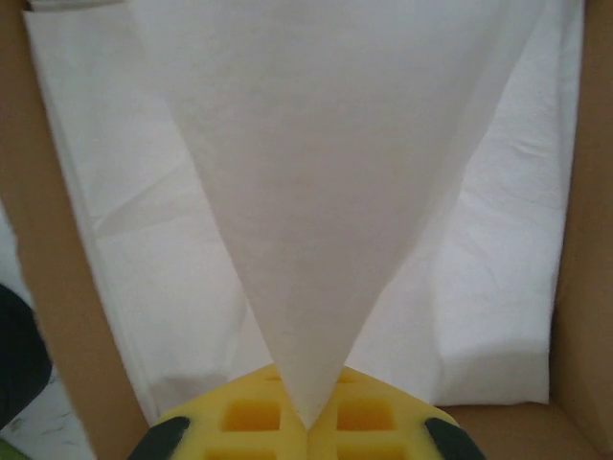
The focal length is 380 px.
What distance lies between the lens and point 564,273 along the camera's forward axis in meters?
0.158

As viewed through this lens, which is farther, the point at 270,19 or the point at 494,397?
the point at 494,397

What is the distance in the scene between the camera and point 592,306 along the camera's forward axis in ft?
0.484

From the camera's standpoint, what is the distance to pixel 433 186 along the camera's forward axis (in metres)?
0.146

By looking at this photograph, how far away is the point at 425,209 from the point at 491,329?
0.067m

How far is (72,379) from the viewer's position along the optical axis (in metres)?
0.149

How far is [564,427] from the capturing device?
6.47 inches

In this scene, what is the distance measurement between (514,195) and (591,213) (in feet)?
0.091

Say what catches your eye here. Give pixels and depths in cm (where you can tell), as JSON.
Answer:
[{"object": "brown napkin holder", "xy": [57, 288], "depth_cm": 14.7}, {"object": "white napkin", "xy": [306, 192]}]

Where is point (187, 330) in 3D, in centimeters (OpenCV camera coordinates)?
(-5.5, 4.5, 17.5)

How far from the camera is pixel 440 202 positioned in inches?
5.89

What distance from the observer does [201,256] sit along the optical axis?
0.165 metres

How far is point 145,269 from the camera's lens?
0.167 metres

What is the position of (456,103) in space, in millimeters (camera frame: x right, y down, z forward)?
(55, -47, 137)

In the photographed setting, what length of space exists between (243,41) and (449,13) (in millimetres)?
71

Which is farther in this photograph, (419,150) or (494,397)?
(494,397)

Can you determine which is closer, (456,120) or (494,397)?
(456,120)

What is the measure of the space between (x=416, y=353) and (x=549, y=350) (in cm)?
6.1
